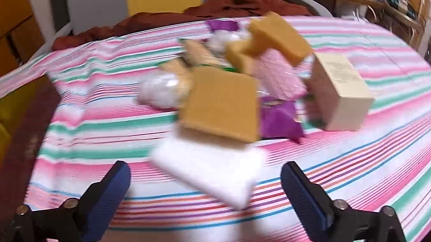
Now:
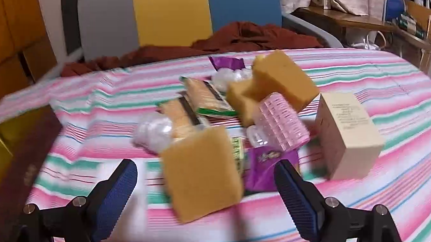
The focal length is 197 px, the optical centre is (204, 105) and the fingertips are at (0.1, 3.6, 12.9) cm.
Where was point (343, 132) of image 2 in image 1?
[336, 84]
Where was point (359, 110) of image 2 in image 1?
[351, 69]
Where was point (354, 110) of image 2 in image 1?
[346, 68]
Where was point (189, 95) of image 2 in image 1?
[188, 55]
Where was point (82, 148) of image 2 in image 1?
[84, 113]
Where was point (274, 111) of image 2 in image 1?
[272, 65]
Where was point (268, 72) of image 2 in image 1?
[265, 31]
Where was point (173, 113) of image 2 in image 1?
[175, 71]
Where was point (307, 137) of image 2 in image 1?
[303, 90]
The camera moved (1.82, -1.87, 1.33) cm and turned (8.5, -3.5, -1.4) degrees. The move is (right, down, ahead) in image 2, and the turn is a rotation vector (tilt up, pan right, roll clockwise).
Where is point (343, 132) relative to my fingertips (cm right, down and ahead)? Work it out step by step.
Same point in image 1: (336, 84)
Lens distortion: too large to triangulate
Depth ≈ 15.4 cm
Right of the camera ≈ 13.3 cm
Down from the camera ≈ 2.5 cm
From the fingertips = (right, down, depth) - fingertips = (13.3, 2.5, 15.4) - (0.1, 3.6, 12.9) = (13.2, -1.1, 2.5) cm
Between the fingers? no
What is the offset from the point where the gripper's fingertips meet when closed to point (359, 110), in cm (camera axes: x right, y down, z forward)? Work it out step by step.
Same point in image 1: (351, 69)
Lens distortion: too large to triangulate
Depth ≈ 17.0 cm
Right of the camera ≈ 17.3 cm
Down from the camera ≈ 0.6 cm
From the fingertips = (right, down, depth) - fingertips = (17.3, 0.6, 17.0) - (0.1, 3.6, 12.9) = (17.2, -3.0, 4.1) cm
Between the fingers? no
